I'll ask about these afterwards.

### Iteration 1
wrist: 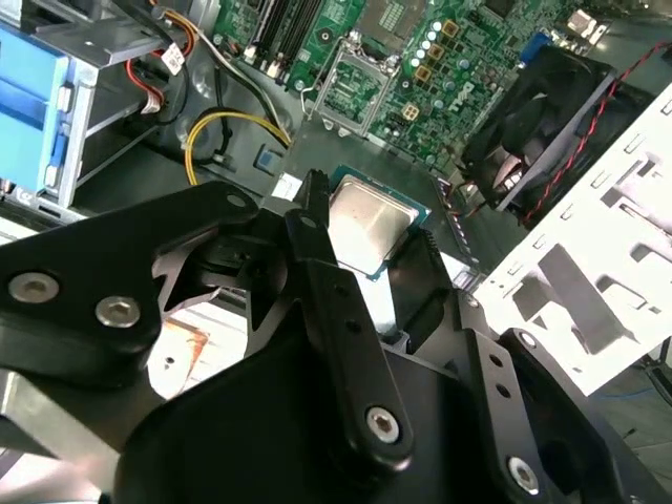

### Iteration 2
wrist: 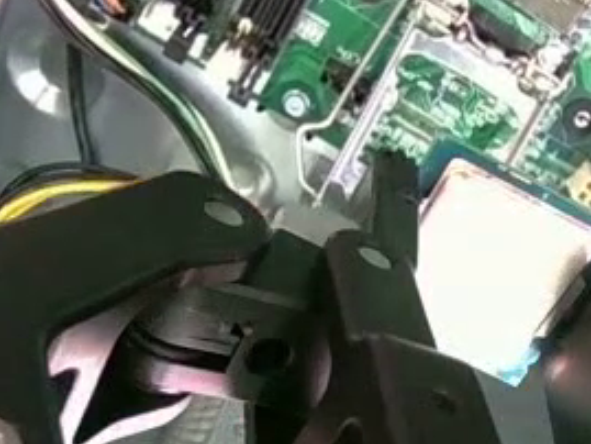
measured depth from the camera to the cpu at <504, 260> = 147 millimeters
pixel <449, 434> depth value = 81 millimeters
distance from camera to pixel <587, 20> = 248 millimeters
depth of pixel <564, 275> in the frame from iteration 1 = 402 millimeters
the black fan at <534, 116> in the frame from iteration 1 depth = 252 millimeters
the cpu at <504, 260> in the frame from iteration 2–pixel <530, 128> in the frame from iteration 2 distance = 130 millimeters
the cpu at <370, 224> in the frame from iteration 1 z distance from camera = 150 millimeters
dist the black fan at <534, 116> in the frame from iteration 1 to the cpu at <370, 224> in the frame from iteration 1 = 166 millimeters
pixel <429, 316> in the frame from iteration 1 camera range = 125 millimeters
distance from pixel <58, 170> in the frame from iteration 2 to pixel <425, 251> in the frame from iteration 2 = 141 millimeters
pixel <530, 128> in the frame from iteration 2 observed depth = 267 millimeters
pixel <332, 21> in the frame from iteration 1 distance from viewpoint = 320 millimeters
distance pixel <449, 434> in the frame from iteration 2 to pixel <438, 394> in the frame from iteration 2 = 6 millimeters
